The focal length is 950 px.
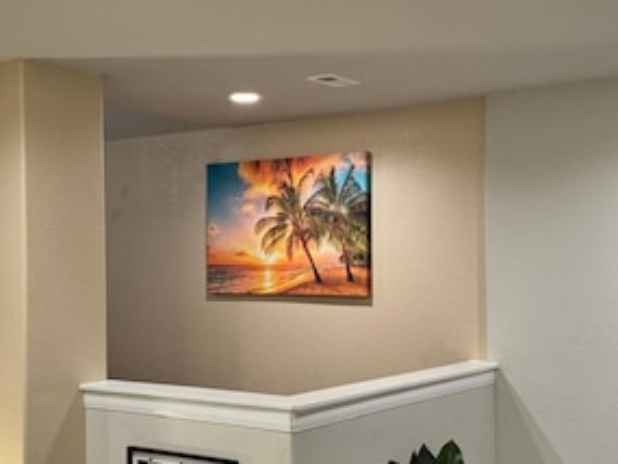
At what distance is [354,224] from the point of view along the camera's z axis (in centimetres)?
526

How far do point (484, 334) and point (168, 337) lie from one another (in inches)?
87.3

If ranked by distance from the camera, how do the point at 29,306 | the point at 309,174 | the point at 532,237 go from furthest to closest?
1. the point at 309,174
2. the point at 532,237
3. the point at 29,306

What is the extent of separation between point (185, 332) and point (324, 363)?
1049 millimetres

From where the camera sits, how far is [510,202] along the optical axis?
4648 mm

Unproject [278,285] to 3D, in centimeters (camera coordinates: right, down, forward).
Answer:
(-18, 31, 553)

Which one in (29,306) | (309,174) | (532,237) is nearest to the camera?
(29,306)

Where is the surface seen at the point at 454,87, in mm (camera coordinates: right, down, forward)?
(697, -691, 4555)

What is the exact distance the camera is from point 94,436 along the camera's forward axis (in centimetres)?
397

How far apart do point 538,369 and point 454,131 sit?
1.29 meters

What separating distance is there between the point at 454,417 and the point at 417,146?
1.50 metres

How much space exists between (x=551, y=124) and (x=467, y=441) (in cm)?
155

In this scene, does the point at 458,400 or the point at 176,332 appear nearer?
the point at 458,400

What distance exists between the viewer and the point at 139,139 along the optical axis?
6.23 metres

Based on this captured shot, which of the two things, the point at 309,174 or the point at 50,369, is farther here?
the point at 309,174

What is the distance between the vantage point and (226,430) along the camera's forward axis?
3546mm

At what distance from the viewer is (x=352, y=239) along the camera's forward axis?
5.27m

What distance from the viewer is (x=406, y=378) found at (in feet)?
13.4

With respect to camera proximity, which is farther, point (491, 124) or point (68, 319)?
point (491, 124)

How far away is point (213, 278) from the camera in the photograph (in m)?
5.81

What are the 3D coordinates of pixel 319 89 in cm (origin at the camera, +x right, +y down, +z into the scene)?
(5, -69, 458)

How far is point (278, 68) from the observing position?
4055 millimetres

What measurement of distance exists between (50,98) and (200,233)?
82.7 inches
